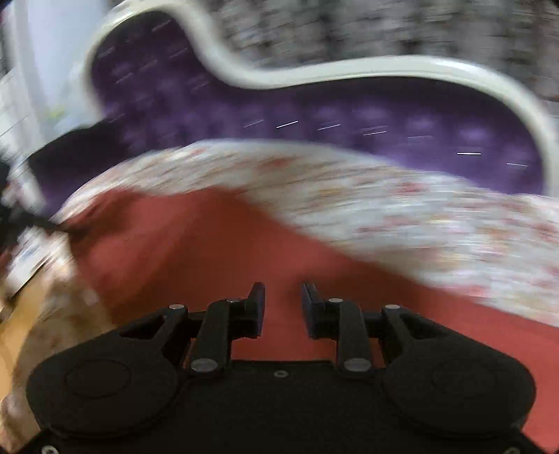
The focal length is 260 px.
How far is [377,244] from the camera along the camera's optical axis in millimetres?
306

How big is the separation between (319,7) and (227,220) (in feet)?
1.577

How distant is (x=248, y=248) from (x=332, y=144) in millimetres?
320

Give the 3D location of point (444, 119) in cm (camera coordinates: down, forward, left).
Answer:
(-18.9, 36.1, -28.3)

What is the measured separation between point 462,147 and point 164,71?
77.3cm

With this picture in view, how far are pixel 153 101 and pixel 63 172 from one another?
352 millimetres

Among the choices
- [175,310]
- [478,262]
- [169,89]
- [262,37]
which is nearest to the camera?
[175,310]

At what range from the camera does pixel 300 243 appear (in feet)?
1.047

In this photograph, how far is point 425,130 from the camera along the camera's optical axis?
39.2 centimetres

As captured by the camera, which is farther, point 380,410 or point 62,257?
point 62,257

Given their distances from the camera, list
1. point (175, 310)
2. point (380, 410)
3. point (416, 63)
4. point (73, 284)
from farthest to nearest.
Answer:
1. point (416, 63)
2. point (73, 284)
3. point (175, 310)
4. point (380, 410)

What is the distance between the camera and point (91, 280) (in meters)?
0.306

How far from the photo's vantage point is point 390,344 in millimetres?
71

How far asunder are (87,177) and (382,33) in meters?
0.841

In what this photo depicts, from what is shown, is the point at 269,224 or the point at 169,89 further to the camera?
the point at 169,89

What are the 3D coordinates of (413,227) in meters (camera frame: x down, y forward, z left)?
(-0.001, 0.319, -0.175)

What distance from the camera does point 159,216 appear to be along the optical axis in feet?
1.271

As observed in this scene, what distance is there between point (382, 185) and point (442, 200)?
4.15 inches

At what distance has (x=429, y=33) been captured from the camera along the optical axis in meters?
0.332

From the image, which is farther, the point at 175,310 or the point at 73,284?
the point at 73,284

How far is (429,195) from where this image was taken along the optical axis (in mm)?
366

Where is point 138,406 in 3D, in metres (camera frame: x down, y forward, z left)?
(0.036, 0.037, 0.029)

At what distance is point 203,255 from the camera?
12.40 inches
